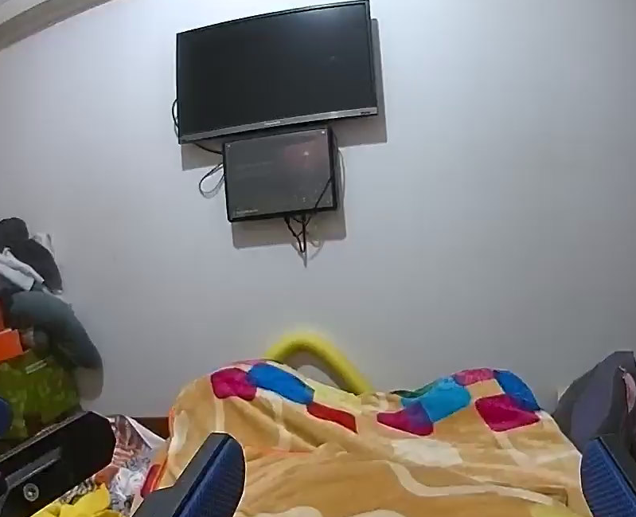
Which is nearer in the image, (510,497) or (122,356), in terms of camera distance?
(510,497)

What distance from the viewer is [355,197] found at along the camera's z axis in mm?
1721

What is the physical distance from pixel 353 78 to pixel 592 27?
942 millimetres

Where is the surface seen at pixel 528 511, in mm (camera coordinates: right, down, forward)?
(238, 293, 480)

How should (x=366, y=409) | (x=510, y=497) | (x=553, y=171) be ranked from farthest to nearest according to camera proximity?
(x=553, y=171)
(x=366, y=409)
(x=510, y=497)

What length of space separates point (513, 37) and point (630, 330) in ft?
3.95

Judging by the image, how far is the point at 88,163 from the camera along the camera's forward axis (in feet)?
6.15

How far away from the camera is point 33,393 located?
1634 mm

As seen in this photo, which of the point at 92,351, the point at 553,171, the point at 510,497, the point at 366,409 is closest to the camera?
the point at 510,497

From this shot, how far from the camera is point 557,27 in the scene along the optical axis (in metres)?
1.55

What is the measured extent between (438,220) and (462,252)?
14.3 centimetres

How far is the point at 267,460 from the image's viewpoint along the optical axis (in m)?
0.78

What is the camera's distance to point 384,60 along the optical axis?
1.66m

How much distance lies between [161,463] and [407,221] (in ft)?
3.81

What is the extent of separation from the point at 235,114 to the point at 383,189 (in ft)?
1.94

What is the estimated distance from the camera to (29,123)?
6.272 ft

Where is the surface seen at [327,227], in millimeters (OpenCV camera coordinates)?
(32, -110, 1746)

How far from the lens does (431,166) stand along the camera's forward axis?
65.70 inches

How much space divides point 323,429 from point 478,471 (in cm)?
28.7

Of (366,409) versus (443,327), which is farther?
(443,327)

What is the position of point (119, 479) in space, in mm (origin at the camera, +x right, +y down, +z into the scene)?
(-437, 440, 902)

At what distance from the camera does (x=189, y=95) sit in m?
1.71

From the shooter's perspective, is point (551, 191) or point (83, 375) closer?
point (551, 191)
